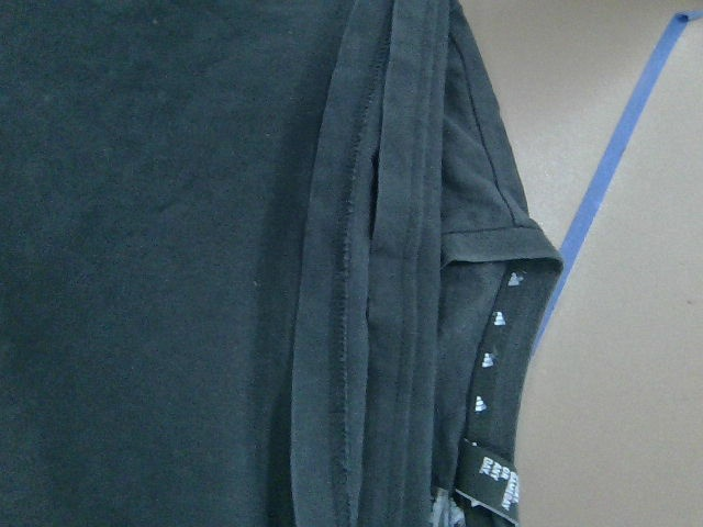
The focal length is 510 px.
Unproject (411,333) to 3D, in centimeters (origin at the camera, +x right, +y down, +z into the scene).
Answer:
(2.5, 3.0, 21.6)

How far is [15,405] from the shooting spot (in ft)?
0.590

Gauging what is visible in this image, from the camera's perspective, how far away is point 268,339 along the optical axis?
204 millimetres

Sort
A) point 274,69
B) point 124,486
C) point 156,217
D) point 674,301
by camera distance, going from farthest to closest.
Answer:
point 674,301 → point 274,69 → point 156,217 → point 124,486

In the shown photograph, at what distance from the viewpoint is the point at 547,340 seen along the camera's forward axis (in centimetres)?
24.9

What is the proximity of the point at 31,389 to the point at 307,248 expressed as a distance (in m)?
0.115

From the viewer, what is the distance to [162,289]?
19.9cm

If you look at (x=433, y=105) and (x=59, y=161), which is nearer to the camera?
(x=59, y=161)

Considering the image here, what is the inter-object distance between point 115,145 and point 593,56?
0.841 feet

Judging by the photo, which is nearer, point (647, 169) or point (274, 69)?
point (274, 69)

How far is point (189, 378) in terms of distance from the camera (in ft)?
0.637

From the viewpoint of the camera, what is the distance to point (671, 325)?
0.267 m

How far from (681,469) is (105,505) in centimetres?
26.3

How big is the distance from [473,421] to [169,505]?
129mm

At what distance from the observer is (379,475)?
205mm

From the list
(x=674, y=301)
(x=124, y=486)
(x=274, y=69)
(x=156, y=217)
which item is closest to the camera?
(x=124, y=486)

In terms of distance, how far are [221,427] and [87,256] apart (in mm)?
84

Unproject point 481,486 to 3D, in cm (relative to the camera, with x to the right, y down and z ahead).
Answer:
(5.4, 9.4, 21.3)

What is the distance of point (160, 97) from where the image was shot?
0.219 metres

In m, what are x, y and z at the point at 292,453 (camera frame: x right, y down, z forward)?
(-0.023, 0.075, 0.197)

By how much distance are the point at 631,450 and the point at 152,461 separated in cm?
21.9

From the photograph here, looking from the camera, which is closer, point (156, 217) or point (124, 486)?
point (124, 486)

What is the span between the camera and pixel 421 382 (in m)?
0.214
